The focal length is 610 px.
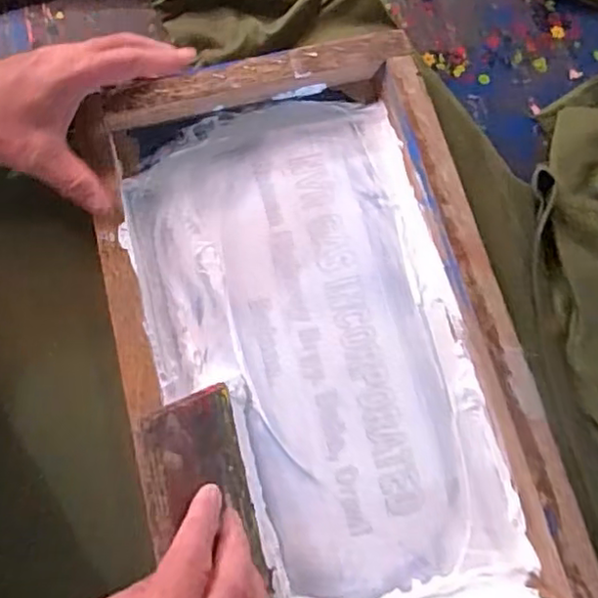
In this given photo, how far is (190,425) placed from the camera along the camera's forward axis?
40.8cm

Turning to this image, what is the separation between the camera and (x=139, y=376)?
432 millimetres

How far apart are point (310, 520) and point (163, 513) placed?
0.146m

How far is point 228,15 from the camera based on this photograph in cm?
49.4

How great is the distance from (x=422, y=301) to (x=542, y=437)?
11.3cm

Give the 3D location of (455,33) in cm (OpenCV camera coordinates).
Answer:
(14.3, -24.5, 55.6)

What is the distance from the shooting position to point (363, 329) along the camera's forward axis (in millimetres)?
507

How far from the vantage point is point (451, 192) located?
480 mm

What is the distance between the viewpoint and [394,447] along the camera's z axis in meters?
0.507

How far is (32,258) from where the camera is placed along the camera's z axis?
46.5cm

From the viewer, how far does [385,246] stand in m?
0.514

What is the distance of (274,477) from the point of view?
0.493 meters

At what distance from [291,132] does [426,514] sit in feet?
0.969

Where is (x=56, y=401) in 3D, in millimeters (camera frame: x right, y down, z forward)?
(-185, 75, 466)

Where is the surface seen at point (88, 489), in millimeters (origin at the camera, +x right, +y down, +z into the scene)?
(-157, 133, 471)

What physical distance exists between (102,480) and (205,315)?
13.8 centimetres
